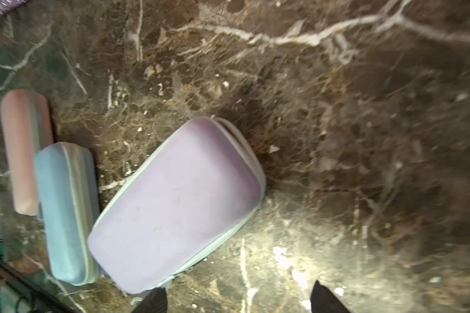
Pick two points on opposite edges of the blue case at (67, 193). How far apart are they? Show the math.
Actual size ≈ 17.1 cm
Opposite edges: (61, 142), (79, 285)
Size in pixels = sqrt((79 - 61)^2 + (285 - 142)^2) = 144 px
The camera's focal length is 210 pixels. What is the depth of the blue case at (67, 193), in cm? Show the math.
Distance from the camera = focal length * actual size / size in pixels = 210 * 17.1 / 144 = 24.9 cm
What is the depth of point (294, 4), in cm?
15.3
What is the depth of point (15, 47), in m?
0.369
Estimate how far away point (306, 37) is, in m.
0.151
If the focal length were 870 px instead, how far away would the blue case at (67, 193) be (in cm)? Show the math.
Distance from the camera = focal length * actual size / size in pixels = 870 * 17.1 / 144 = 103.3 cm
